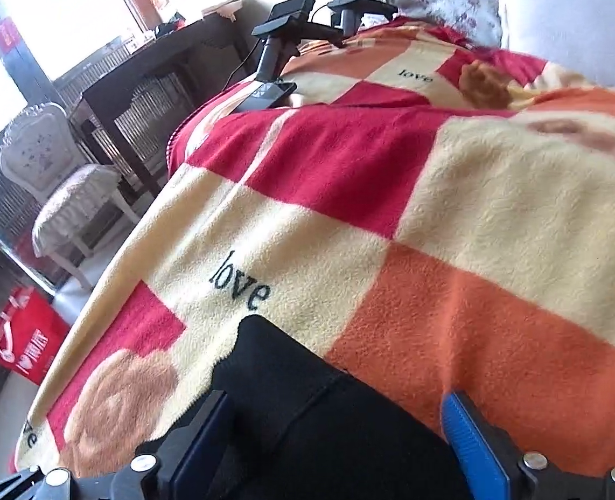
depth to the white chair near (61, 191) ... 135 cm
distant one of the pants near (347, 476), point (484, 244) ... point (484, 244)
distance camera to point (559, 112) ... 25 cm
point (232, 299) camera distance ... 19 cm
real distance the white chair near (61, 191) to point (559, 112) ... 188 cm
point (196, 96) distance from lens ... 204 cm
